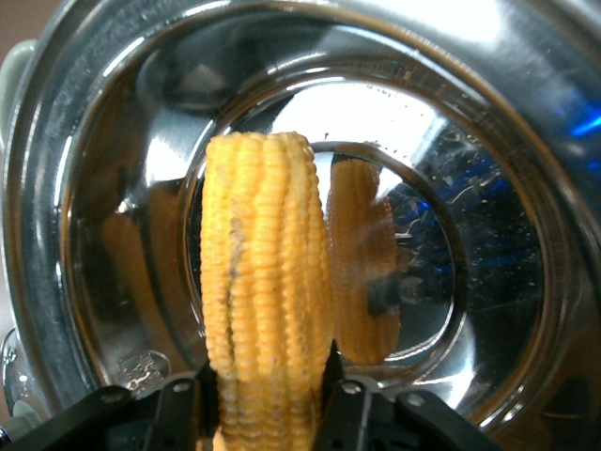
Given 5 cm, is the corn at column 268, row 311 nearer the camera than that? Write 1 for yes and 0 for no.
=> 0
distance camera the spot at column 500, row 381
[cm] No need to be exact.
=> around 16 cm
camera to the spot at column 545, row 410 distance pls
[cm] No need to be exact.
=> around 14 cm
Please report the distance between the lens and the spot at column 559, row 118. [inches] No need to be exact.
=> around 4 in
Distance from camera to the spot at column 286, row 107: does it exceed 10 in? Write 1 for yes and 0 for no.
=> 0
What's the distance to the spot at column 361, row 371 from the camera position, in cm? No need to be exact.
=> around 17 cm
